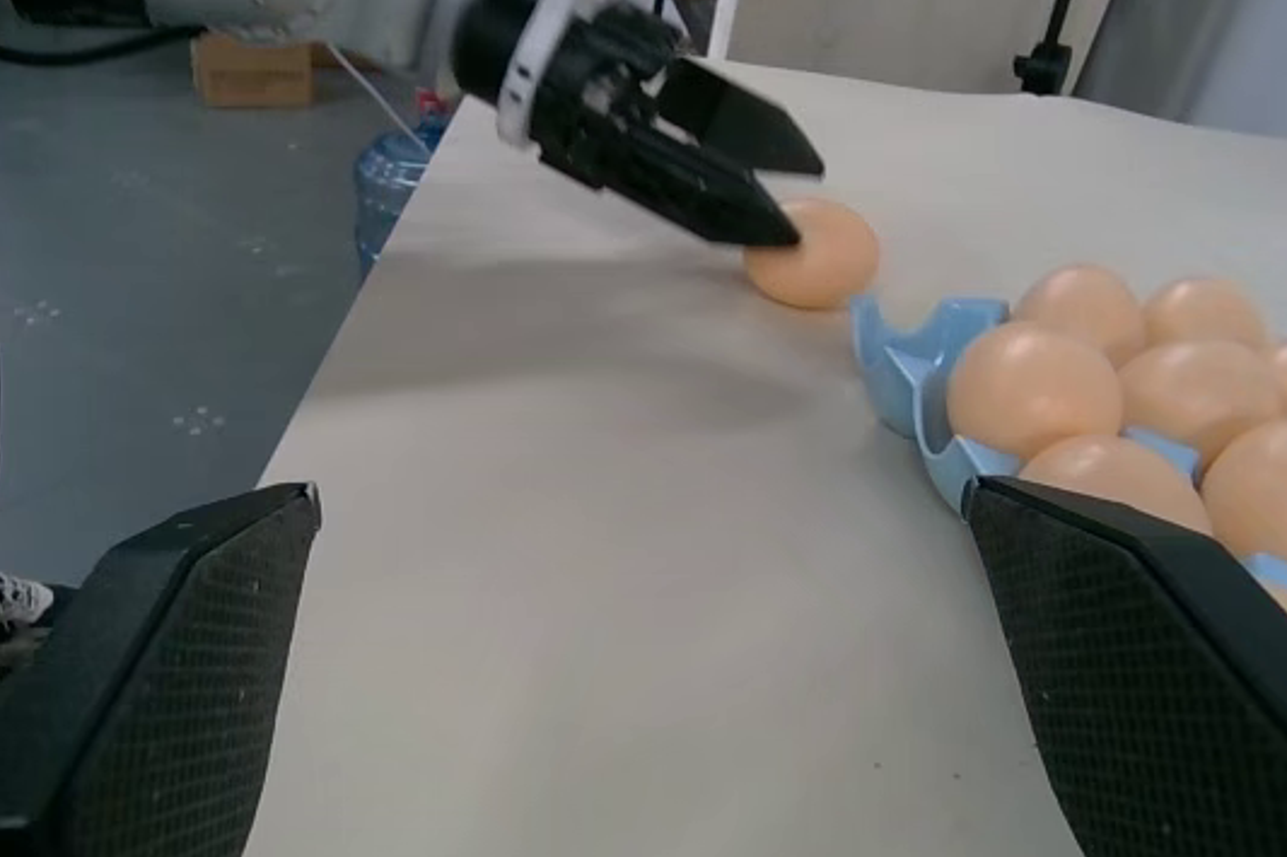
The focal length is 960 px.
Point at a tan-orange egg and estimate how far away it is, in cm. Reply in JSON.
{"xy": [1029, 387], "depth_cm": 23.9}
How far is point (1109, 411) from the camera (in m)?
0.240
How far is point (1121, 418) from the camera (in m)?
0.254
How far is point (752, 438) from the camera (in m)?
0.287
